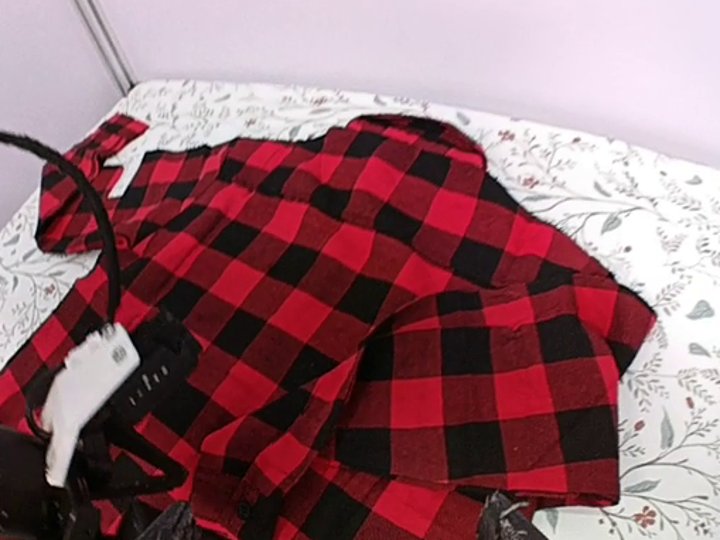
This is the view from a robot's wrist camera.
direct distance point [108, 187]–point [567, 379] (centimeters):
56.2
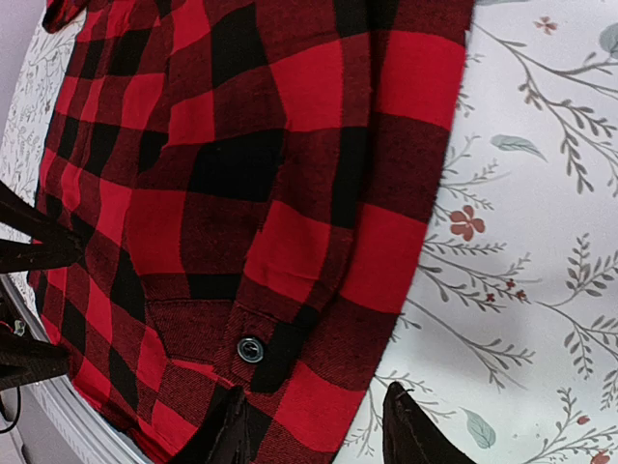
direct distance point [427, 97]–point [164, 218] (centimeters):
11.7
